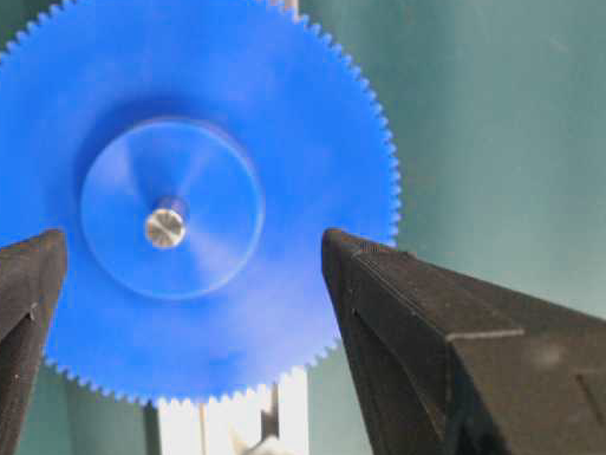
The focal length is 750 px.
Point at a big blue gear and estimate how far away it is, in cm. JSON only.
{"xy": [176, 203], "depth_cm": 25.1}
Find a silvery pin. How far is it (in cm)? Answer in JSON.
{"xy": [165, 223], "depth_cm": 24.3}
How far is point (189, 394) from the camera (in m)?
0.29
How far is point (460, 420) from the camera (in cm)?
9.5
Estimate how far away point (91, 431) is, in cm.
34.9
